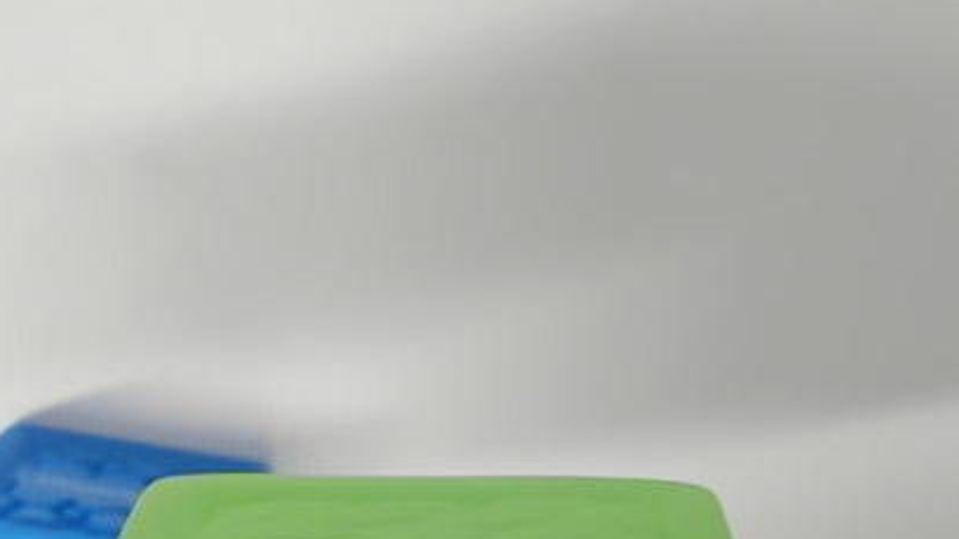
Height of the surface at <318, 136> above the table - 0.0 centimetres
